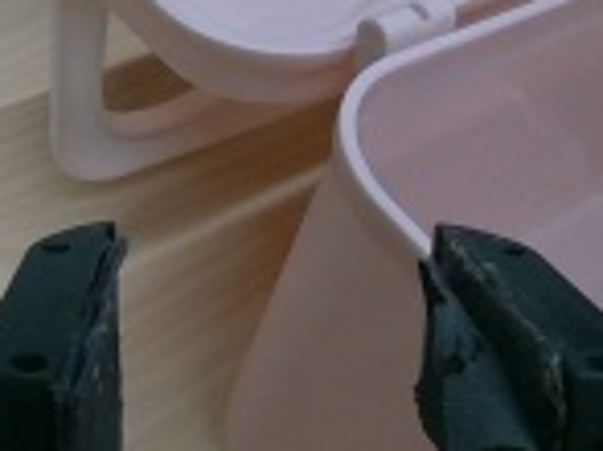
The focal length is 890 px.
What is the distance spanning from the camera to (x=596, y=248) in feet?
1.116

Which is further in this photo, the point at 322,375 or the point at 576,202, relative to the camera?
the point at 576,202

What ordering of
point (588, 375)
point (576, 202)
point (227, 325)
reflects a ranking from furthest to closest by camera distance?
point (576, 202) → point (227, 325) → point (588, 375)

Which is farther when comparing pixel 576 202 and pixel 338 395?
pixel 576 202

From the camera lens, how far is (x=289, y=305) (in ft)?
0.627

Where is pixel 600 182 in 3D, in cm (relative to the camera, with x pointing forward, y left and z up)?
(34.8, -11.0, 1.6)

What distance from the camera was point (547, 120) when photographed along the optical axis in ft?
0.841

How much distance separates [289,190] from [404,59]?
0.150 m

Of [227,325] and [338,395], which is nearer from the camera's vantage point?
[338,395]

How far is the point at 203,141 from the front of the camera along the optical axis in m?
0.297

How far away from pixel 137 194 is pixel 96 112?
51 mm

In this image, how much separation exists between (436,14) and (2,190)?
16.4 centimetres

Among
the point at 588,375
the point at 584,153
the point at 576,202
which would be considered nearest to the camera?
the point at 588,375

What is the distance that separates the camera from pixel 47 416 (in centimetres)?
7.3

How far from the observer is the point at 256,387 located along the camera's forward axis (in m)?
0.216

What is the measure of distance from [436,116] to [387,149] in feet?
0.047

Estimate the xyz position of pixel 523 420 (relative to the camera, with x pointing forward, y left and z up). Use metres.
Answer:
(0.085, -0.020, -0.018)

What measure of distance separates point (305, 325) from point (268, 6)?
0.088 meters

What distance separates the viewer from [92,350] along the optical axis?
8.1 centimetres

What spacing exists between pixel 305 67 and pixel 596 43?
0.091 metres

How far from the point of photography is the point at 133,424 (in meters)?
0.246

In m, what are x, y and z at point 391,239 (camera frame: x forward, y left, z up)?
(0.150, -0.014, -0.002)

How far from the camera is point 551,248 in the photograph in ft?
1.095
